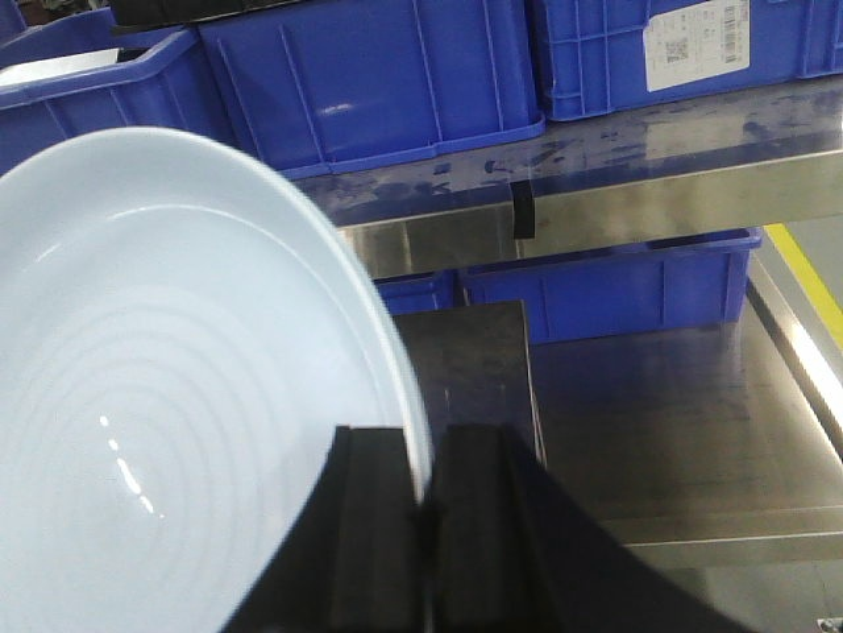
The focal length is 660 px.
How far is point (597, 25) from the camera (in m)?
0.63
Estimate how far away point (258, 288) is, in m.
0.15
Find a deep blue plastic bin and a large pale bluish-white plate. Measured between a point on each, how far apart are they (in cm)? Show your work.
Deep blue plastic bin: pixel (335, 86), depth ≈ 66.5 cm
Large pale bluish-white plate: pixel (194, 329), depth ≈ 15.9 cm
Difference in the image plane ≈ 22.0 cm
Depth difference = 66.5 - 15.9 = 50.6 cm
Distance = √(difference in the image plane² + depth difference²) = √(22.0² + 50.6²) = 55.2 cm
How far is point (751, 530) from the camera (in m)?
0.80
